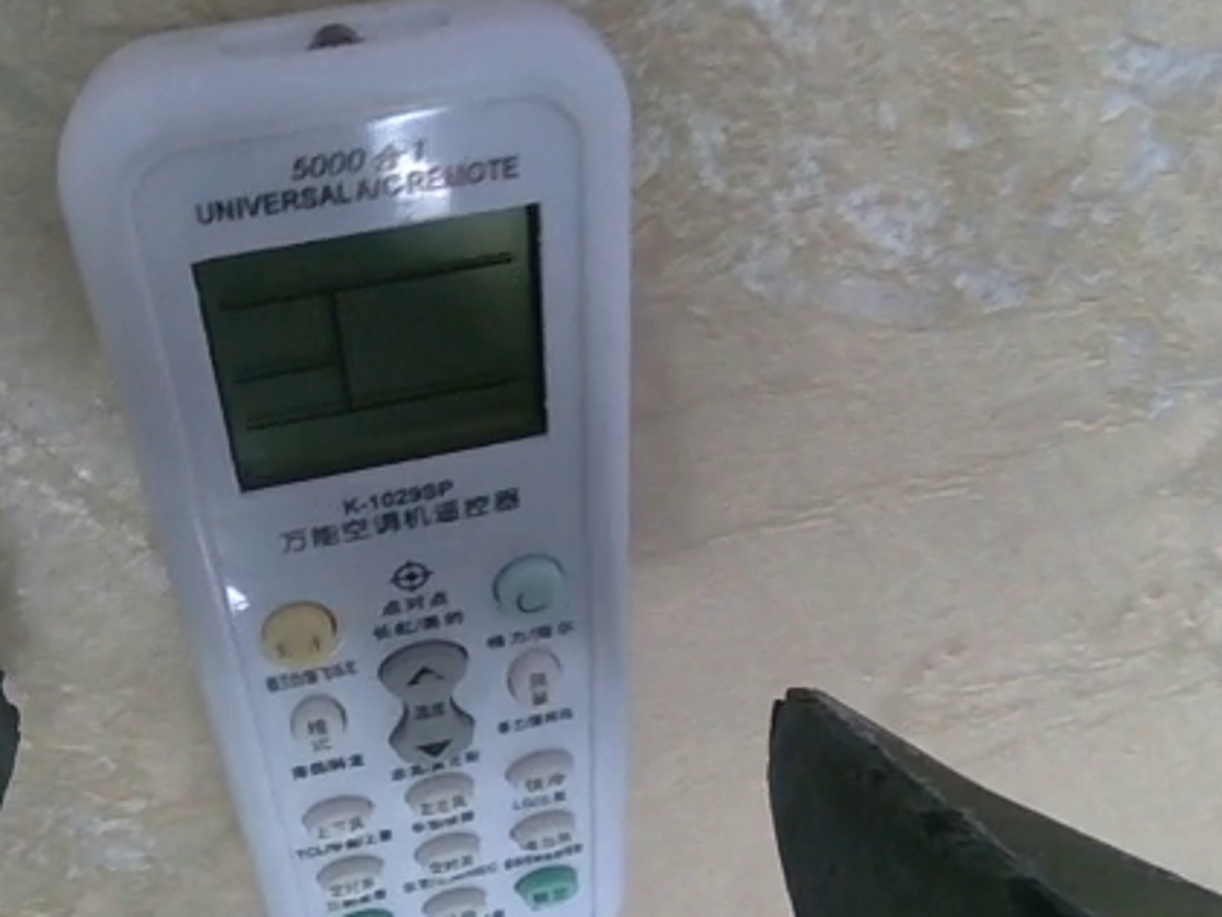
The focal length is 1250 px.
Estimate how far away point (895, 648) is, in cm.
18.8
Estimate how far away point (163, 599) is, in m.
0.15
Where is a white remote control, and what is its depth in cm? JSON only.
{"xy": [343, 172], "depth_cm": 10.4}
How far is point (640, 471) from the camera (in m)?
0.16
